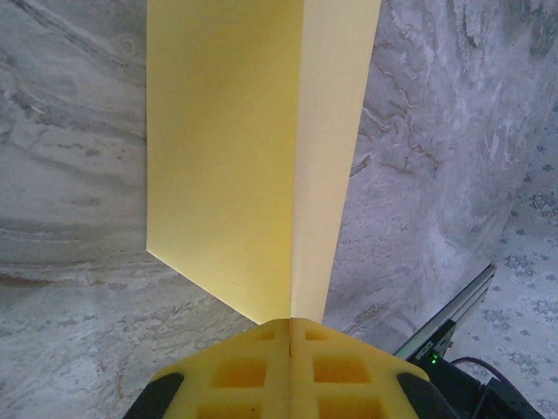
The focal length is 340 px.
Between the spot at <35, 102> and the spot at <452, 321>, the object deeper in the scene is the spot at <452, 321>.
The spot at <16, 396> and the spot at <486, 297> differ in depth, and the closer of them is the spot at <16, 396>.
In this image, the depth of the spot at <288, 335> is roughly 3.1 inches.
